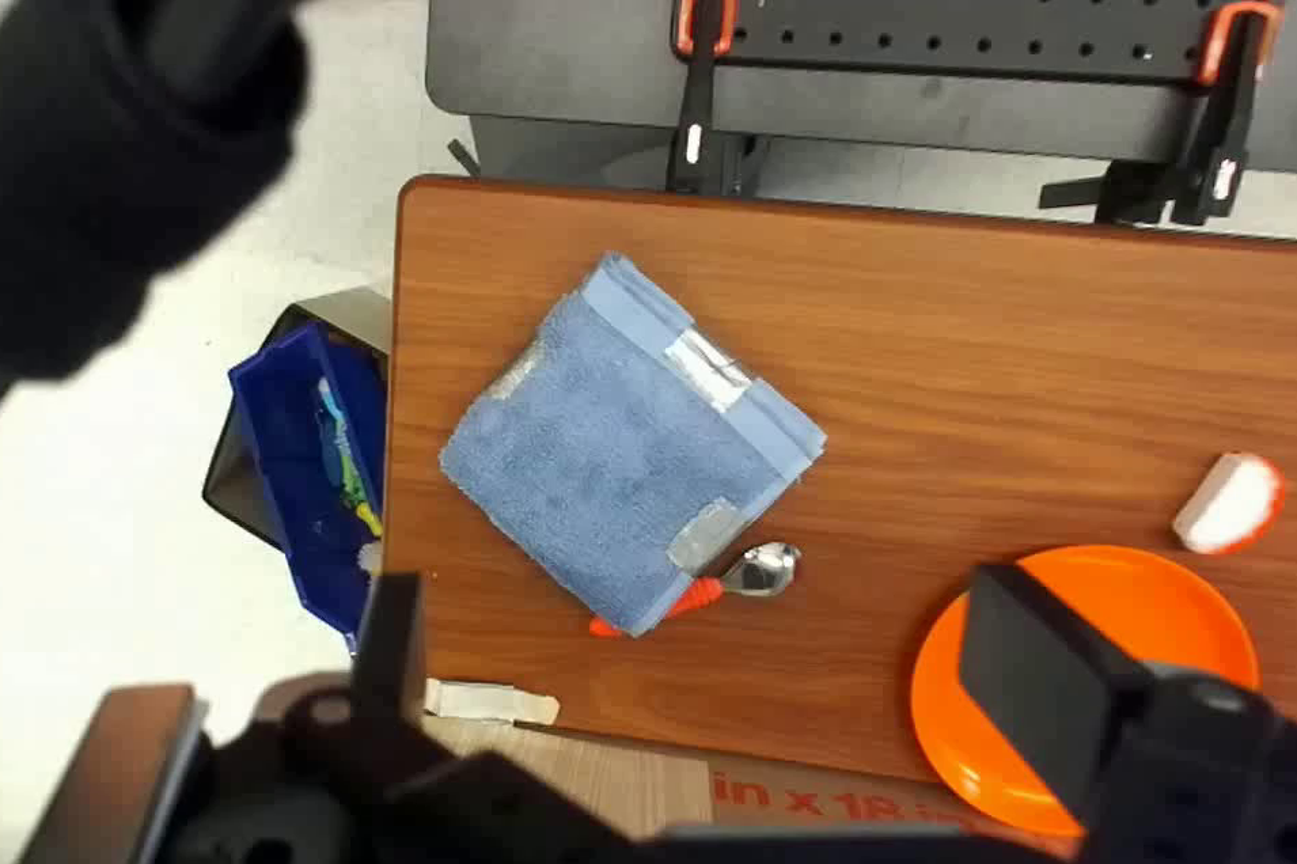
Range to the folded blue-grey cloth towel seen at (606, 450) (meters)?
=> ~0.567m
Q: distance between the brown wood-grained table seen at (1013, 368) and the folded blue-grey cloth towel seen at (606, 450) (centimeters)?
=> ~23.0cm
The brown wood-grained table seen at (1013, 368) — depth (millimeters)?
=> ~554mm
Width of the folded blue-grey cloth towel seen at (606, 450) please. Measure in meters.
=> ~0.162m
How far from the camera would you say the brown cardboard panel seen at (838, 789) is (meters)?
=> ~0.613m
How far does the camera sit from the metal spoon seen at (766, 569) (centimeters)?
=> ~59.6cm
